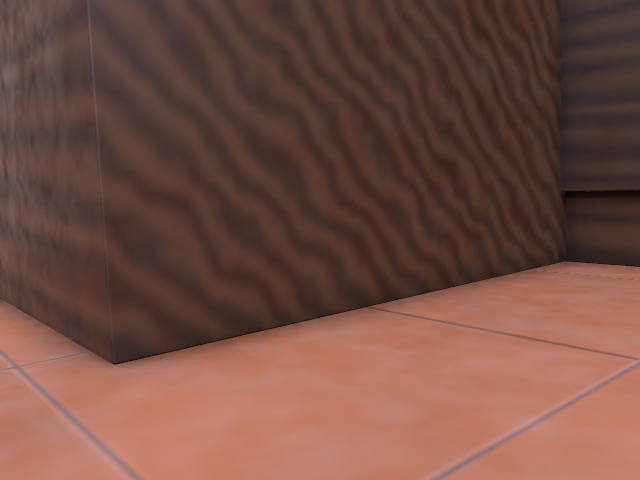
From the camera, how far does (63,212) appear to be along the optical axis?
17.65 inches

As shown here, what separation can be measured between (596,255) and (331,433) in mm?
631

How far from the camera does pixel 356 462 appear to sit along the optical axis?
0.241 metres

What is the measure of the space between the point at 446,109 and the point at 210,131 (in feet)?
0.968

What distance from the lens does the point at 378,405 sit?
30.3 centimetres

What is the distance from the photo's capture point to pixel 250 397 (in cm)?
32.2

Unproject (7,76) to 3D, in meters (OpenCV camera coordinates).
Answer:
(-0.305, -0.160, 0.550)

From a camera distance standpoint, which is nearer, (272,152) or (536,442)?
(536,442)

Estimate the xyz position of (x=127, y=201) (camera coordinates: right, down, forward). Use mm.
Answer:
(-134, -27, 393)

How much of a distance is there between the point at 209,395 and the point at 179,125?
7.85 inches

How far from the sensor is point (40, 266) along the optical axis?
1.697ft

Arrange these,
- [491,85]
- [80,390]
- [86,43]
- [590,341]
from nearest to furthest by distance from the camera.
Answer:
1. [80,390]
2. [86,43]
3. [590,341]
4. [491,85]

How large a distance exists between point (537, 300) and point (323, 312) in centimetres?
21.4

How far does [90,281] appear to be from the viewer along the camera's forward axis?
0.412 m

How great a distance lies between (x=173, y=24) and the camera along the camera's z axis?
0.408m

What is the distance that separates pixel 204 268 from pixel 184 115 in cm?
11.6

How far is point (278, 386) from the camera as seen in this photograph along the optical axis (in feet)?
1.110

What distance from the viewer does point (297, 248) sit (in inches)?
19.35

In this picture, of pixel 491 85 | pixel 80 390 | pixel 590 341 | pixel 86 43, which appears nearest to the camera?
pixel 80 390

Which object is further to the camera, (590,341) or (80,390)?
(590,341)

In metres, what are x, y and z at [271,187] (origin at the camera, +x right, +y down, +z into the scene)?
(-0.041, -0.044, 0.471)

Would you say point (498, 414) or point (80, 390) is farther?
point (80, 390)

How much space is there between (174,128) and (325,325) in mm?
204
